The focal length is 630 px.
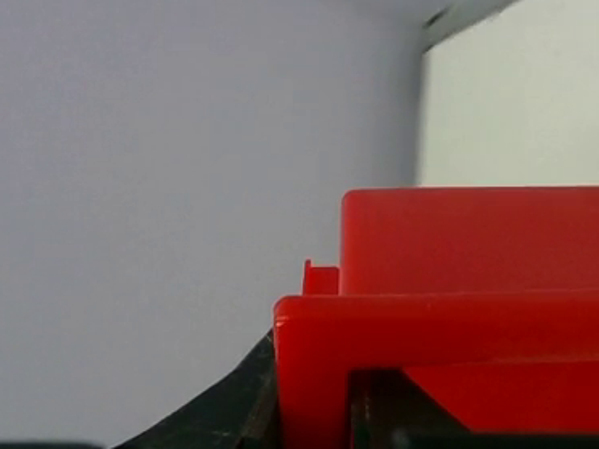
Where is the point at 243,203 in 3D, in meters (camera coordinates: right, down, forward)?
(-0.043, -0.016, 0.504)

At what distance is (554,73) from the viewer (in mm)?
434

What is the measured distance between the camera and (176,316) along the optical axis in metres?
0.477

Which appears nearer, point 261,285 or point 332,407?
point 332,407

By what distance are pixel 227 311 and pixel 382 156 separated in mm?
193

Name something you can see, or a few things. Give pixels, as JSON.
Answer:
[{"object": "red bin", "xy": [586, 259]}]

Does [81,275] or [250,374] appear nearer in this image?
[250,374]

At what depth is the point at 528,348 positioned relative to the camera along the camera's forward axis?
3.48 inches

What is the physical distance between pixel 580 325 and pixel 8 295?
41.5 centimetres

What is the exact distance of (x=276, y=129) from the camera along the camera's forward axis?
518 mm

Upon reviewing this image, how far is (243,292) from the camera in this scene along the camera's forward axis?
502 millimetres

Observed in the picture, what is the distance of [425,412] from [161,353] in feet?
1.340

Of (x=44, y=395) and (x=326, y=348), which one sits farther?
(x=44, y=395)

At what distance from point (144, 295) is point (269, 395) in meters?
0.386

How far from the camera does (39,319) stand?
1.433 feet

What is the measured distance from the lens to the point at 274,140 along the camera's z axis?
20.35 inches

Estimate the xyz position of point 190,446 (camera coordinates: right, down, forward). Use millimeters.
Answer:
(-13, 27, 75)

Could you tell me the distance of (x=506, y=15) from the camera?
487mm
